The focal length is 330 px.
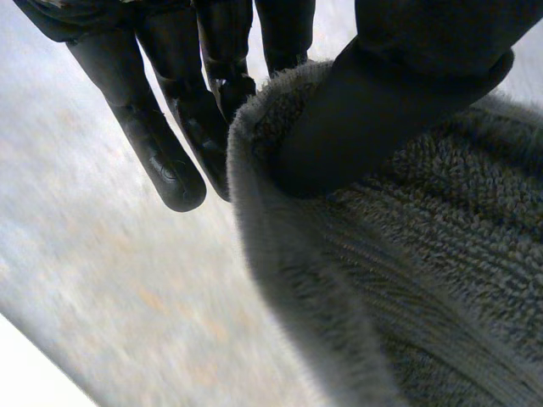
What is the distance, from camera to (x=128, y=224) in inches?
29.28

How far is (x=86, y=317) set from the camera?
27.97 inches

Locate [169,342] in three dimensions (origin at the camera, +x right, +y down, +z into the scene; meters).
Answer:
(-0.219, 0.290, 0.706)

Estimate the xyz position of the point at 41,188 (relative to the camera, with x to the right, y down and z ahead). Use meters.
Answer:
(-0.523, -0.040, 0.750)

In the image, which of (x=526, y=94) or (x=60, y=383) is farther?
(x=526, y=94)

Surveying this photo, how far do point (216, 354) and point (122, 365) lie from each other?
19.9 cm

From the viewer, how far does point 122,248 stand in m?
0.73

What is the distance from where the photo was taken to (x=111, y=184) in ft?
2.48

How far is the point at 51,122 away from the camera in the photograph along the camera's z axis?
77.1cm

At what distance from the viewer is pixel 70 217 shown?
74.2cm

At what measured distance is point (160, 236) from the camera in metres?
0.74

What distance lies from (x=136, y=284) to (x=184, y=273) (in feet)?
0.35

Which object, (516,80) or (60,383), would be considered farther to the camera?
(516,80)

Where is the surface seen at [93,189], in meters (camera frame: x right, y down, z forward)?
(-0.406, -0.038, 0.753)

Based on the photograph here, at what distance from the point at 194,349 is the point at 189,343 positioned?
1.7cm

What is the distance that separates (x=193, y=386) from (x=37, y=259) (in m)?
0.44

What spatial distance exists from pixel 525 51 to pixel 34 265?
129.8 cm

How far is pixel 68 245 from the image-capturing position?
733 mm

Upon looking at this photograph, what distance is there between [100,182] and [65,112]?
0.629ft

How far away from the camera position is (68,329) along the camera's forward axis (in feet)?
2.31
